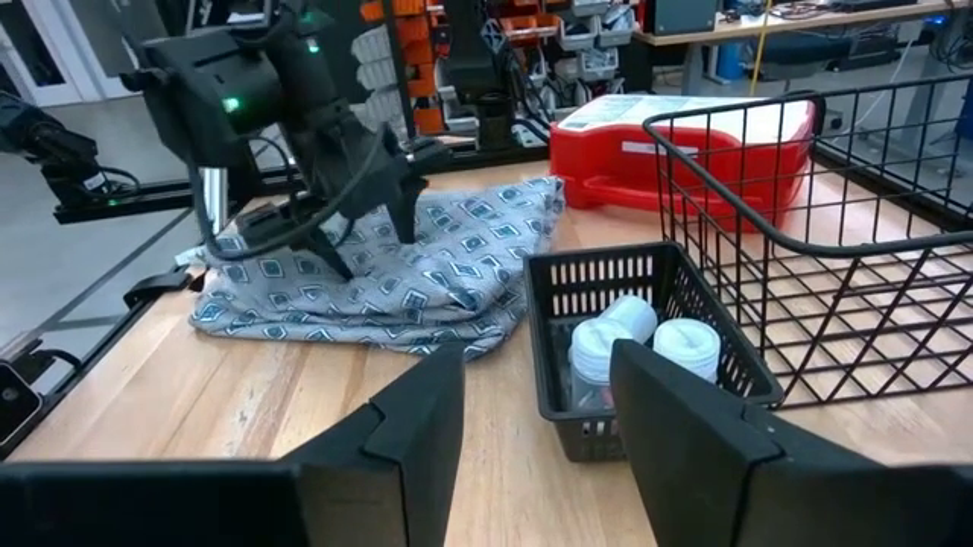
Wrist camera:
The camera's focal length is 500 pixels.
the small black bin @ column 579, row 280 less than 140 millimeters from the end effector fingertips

no

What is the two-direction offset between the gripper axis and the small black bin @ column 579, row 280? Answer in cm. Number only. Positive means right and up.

5.7, -7.5

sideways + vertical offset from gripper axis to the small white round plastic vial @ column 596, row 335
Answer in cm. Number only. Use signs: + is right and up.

4.7, -6.7

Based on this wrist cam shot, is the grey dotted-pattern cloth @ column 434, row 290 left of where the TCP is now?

yes

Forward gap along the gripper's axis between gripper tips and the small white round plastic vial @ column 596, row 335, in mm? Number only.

146

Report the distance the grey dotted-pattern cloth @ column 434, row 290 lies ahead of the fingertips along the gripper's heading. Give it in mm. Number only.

248

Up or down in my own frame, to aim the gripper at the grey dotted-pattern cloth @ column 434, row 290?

down

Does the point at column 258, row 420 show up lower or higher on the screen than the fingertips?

lower

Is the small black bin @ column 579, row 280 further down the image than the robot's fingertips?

no

